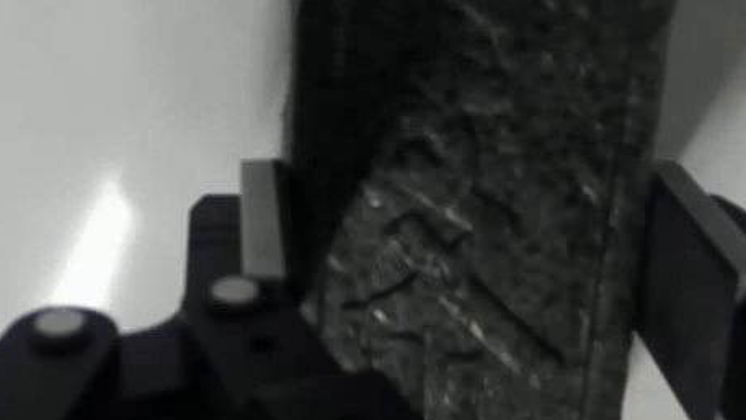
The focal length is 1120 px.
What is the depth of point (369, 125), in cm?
15.0
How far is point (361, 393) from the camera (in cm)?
10.1
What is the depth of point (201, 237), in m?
0.142
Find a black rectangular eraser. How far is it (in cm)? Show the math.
Position in the image: (482, 92)
Endpoints: (289, 94), (653, 135)
Span in the image = √((653 - 289)² + (135 - 94)²) = 366 px
True span ≈ 4.9 cm
Depth = focal length · true span / span in the image = 1120 · 4.9 / 366 = 15.0 cm
